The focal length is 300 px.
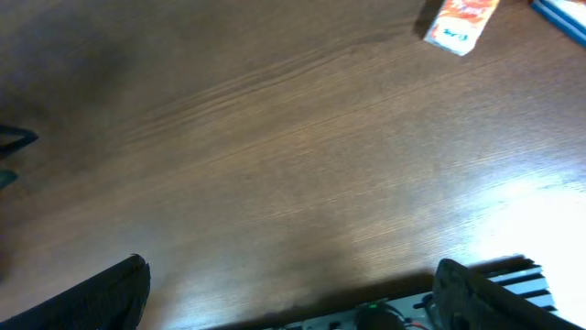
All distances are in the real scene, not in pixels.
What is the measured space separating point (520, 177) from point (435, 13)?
0.749 feet

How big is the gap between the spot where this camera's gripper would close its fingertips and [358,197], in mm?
321

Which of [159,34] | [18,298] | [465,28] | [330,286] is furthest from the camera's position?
[18,298]

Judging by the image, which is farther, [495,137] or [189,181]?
[189,181]

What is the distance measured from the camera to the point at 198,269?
461mm

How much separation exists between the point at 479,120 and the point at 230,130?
1.086ft

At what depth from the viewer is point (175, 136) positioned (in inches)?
18.08

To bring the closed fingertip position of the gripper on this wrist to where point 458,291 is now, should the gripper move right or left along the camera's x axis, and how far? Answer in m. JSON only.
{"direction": "right", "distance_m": 0.047}

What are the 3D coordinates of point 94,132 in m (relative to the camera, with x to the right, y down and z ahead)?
(-0.327, -0.053, 0.493)

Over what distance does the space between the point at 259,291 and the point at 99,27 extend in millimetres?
493

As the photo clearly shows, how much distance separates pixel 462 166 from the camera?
372mm

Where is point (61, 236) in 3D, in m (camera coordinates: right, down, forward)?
(-0.403, 0.127, 0.518)

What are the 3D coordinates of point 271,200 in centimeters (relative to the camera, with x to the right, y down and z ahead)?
(-2.7, 5.2, 43.0)

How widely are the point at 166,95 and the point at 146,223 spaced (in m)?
0.21

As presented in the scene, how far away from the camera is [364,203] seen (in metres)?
0.40

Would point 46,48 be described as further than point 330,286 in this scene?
Yes

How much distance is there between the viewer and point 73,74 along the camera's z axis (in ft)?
1.63

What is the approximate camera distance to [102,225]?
0.50 m

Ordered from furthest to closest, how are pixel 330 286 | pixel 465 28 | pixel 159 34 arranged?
pixel 159 34, pixel 330 286, pixel 465 28

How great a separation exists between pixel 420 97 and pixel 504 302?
0.35 m

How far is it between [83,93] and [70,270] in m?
0.31

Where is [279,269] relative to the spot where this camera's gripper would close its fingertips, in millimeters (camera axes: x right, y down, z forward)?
(-15, 118, 337)

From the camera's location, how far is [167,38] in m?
0.46

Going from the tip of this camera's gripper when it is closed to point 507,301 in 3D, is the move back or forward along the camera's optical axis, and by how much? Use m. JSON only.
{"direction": "back", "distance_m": 0.029}

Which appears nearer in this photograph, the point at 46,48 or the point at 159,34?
the point at 159,34

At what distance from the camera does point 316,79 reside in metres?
0.41

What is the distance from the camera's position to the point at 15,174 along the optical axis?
47.7 centimetres
